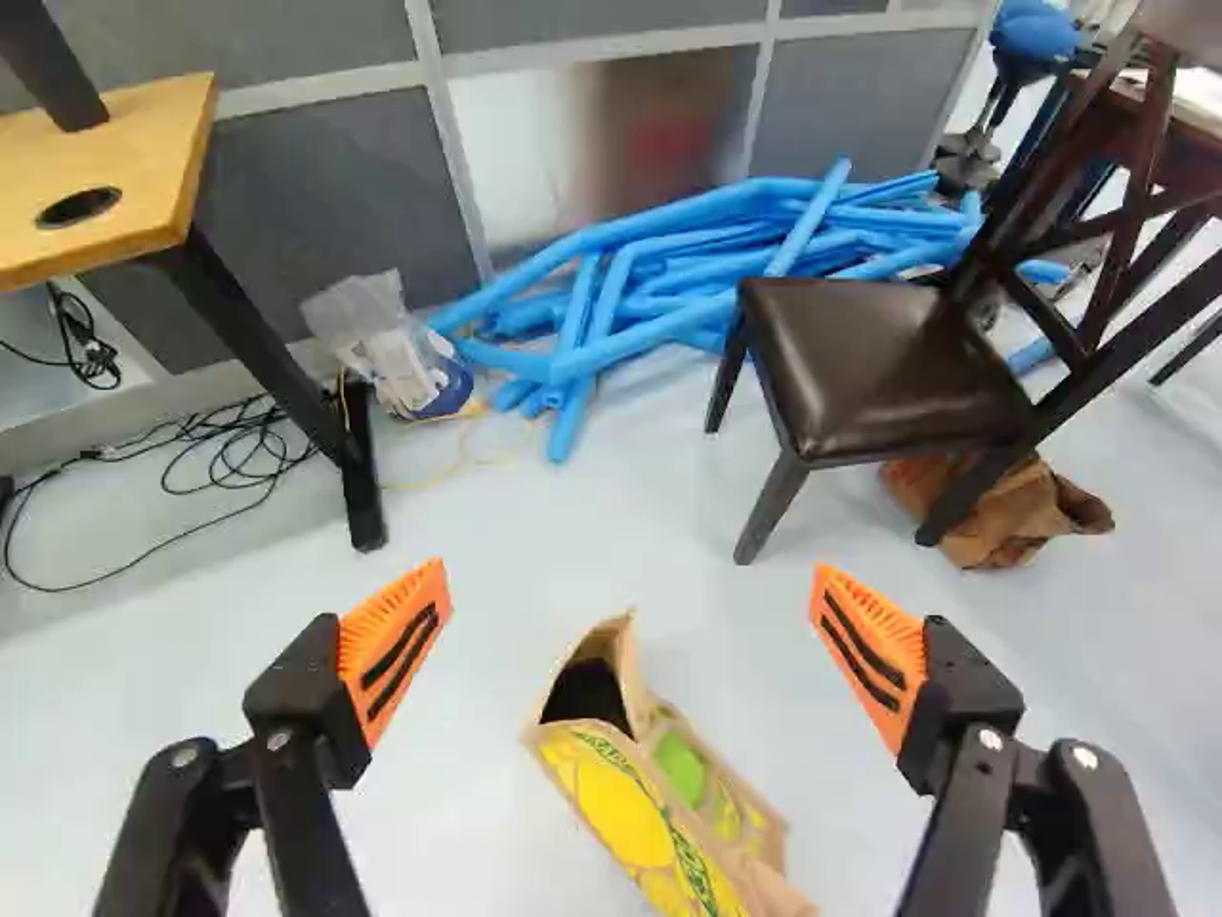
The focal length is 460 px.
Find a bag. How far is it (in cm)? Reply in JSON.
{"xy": [694, 835], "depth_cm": 51.0}
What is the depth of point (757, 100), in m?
1.251
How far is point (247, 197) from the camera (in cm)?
94.2
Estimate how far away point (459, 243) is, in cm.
120.2
